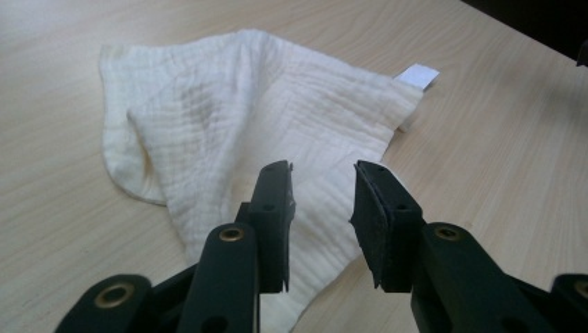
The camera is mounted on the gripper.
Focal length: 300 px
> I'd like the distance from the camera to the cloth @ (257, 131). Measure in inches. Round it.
9
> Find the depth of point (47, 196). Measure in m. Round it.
0.17
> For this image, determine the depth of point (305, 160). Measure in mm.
224
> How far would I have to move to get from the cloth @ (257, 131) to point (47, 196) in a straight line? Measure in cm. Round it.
14
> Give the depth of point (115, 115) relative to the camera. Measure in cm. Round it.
21
